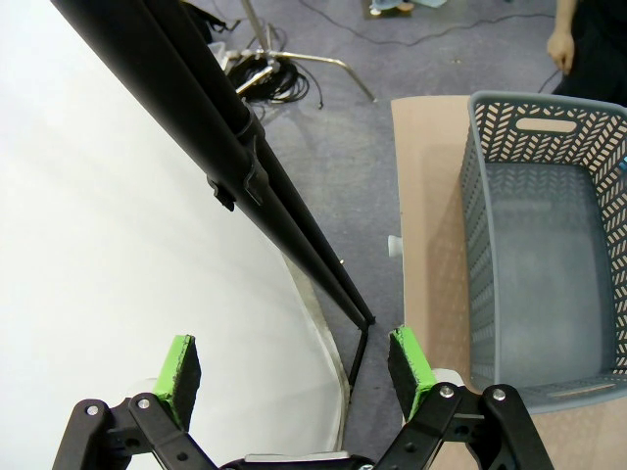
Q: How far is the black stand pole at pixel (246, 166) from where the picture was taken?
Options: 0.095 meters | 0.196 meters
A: 0.196 meters
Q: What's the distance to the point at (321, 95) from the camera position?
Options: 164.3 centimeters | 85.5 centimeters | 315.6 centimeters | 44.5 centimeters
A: 164.3 centimeters
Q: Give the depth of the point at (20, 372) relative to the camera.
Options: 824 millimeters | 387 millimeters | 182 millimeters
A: 182 millimeters
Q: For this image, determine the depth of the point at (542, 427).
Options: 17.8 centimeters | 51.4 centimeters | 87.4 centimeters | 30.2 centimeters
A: 30.2 centimeters
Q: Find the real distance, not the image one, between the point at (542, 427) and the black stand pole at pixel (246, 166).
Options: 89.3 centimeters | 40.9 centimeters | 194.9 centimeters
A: 40.9 centimeters
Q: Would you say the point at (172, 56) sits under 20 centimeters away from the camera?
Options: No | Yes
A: Yes
